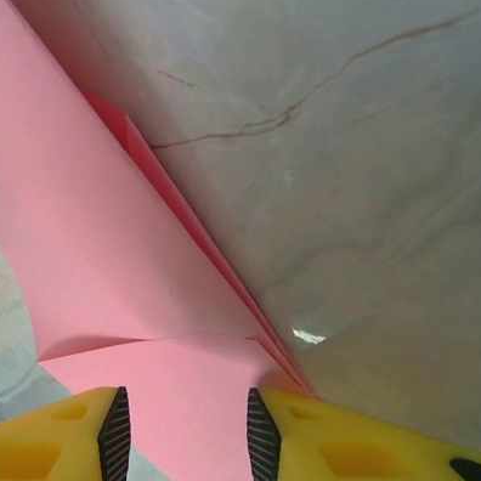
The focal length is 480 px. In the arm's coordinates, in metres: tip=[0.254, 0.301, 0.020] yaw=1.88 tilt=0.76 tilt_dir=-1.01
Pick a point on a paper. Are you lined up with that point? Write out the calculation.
Paper: pixel (17, 181)
Where the gripper would land if lowered vertically: (222, 377)
Error right in the image ≈ -0.067 m
Error up in the image ≈ 0.021 m
Image right, in the arm's axes = (cos(yaw), sin(yaw)) = (cos(1.88), sin(1.88)) = (-0.304, 0.953)
Image up, in the arm's axes = (-sin(yaw), cos(yaw)) = (-0.953, -0.304)
Move = error right · image right + error up · image up = -0.067 · (-0.304, 0.953) + 0.021 · (-0.953, -0.304) = (0.000, -0.070) m
Goal = tip + move = (0.254, 0.301) + (0.000, -0.070) = (0.254, 0.231) m
Length of the move = √(0.000² + (-0.070)²) = 0.070 m
Lined up (within 0.02 m)? 0.070 ≥ 0.02, so no
